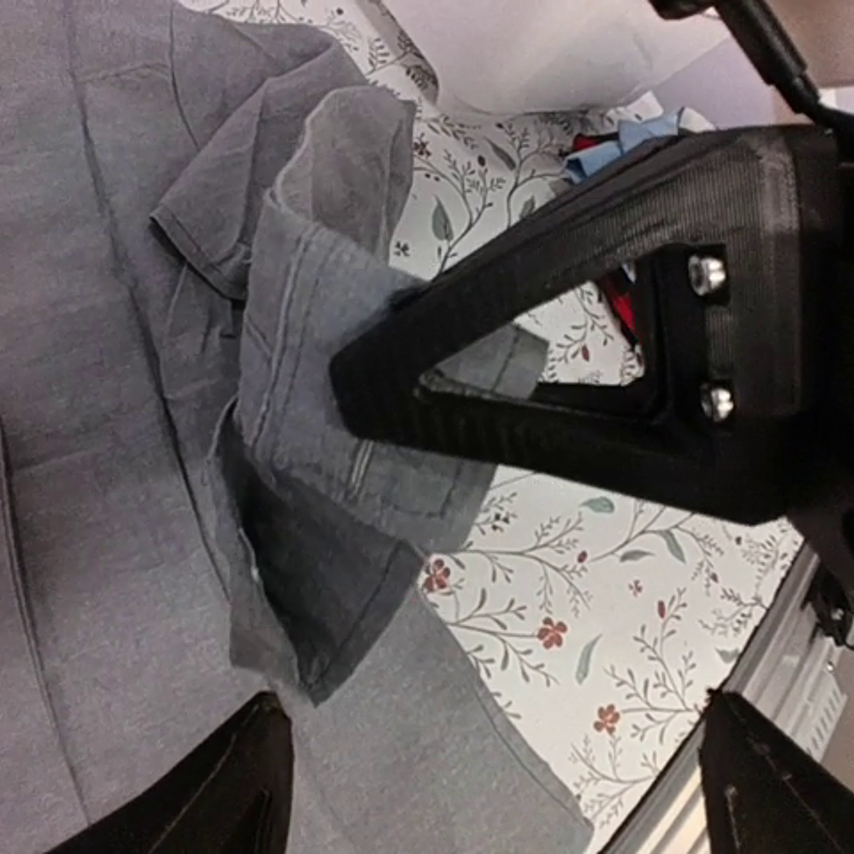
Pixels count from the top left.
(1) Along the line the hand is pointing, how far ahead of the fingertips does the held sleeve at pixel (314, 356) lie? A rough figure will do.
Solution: 0.04 m
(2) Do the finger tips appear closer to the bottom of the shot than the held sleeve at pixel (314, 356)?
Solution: yes
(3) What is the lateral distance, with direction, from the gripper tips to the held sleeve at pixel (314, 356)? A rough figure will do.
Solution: left: 0.03 m
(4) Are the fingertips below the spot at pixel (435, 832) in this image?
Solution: no
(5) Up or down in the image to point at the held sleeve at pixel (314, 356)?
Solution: up
